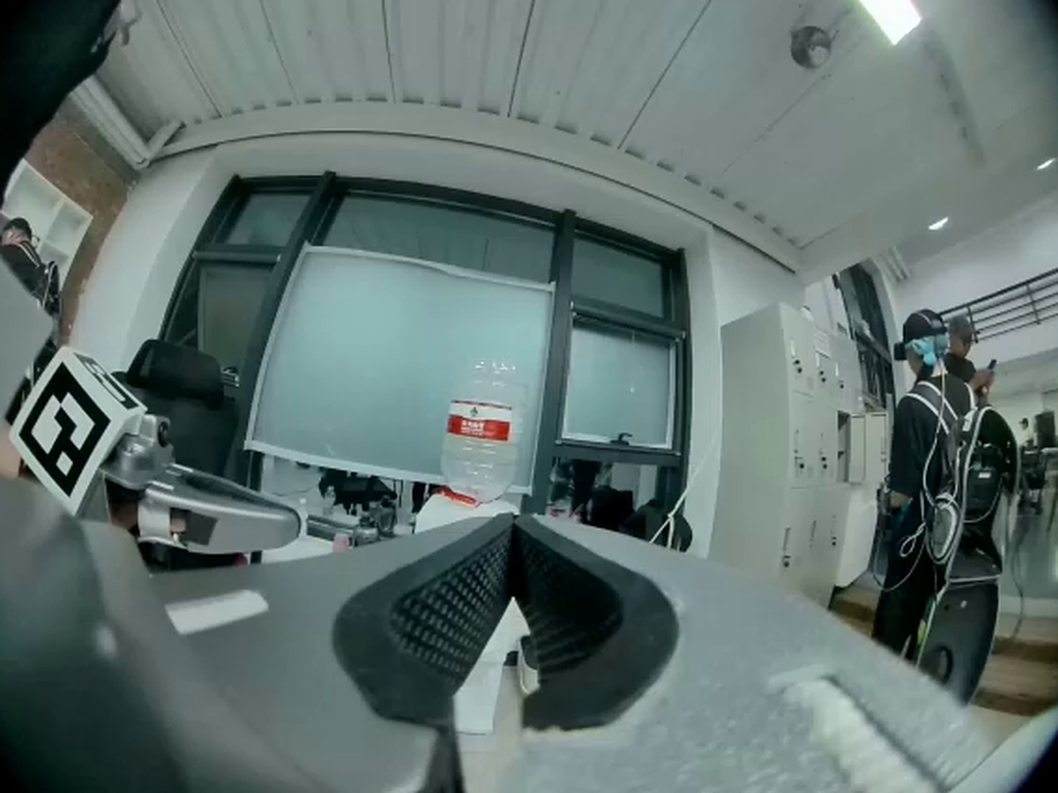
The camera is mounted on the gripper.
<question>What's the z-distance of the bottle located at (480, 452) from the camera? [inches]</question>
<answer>30.1in</answer>
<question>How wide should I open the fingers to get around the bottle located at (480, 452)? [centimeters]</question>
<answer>20.9cm</answer>
